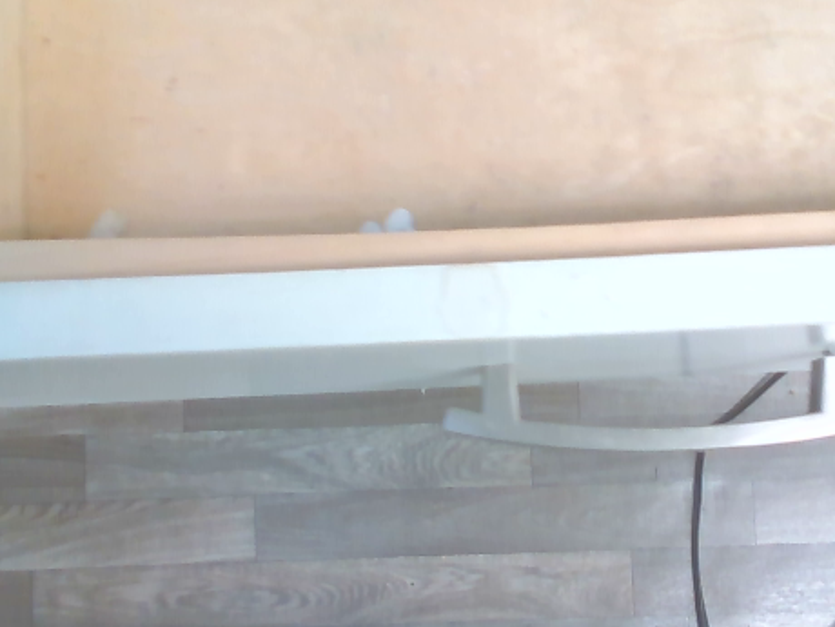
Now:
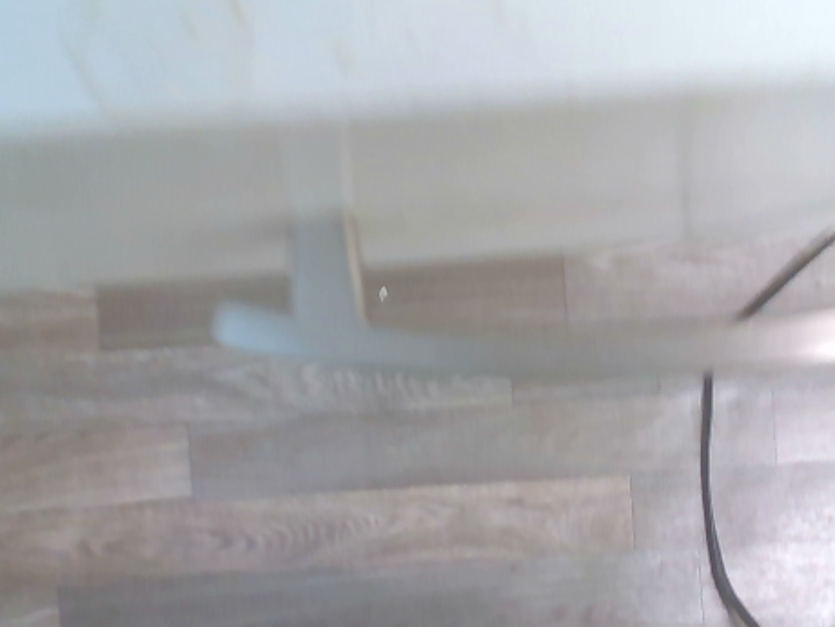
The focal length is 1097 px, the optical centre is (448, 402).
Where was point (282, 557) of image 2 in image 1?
[330, 613]
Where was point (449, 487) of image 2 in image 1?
[475, 557]
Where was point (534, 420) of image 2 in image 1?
[550, 501]
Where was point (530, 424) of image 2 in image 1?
[547, 504]
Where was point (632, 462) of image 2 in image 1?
[633, 539]
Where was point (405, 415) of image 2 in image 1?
[440, 493]
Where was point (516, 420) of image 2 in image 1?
[534, 500]
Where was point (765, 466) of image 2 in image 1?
[746, 546]
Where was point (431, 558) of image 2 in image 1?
[458, 618]
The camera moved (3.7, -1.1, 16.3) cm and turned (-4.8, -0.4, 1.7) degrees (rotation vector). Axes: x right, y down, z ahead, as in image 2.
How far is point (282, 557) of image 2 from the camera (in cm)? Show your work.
Match in image 1: (330, 613)
Lens distortion: small
Without the rotation = (330, 613) rotated by (4.8, 0.4, -1.7) degrees = (344, 522)
Disparity in x = 344 - 282 = 62 px
Pixels from centre = 344 - 448 = -104 px
Depth = (focal length * move right - pixels from centre * move ahead) / disparity = (1097 * 3.7 - (-104) * 16.3) / 62 = (4058.9 - (-1695.2)) / 62 = 5754.1 / 62 = 92.8 cm
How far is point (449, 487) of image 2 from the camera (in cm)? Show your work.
Match in image 1: (475, 557)
Lens distortion: small
Without the rotation = (475, 557) rotated by (4.8, 0.4, -1.7) degrees = (486, 463)
Disparity in x = 486 - 449 = 37 px
Pixels from centre = 486 - 448 = 38 px
Depth = (focal length * move right - pixels from centre * move ahead) / disparity = (1097 * 3.7 - 38 * 16.3) / 37 = (4058.9 - 619.4) / 37 = 3439.5 / 37 = 93.0 cm
